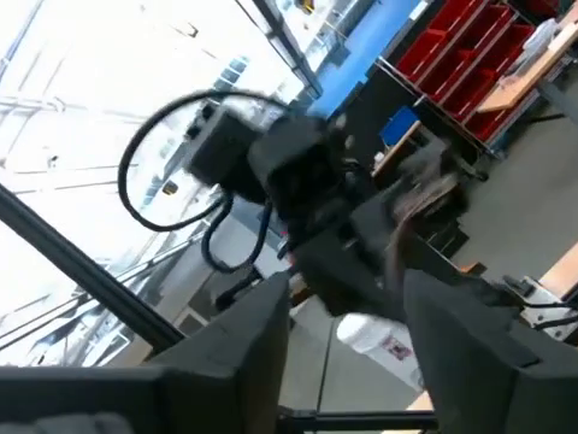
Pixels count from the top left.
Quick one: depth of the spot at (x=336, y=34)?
4.45 m
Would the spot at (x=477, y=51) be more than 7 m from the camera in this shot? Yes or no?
no
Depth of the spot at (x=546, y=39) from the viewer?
2.21 m
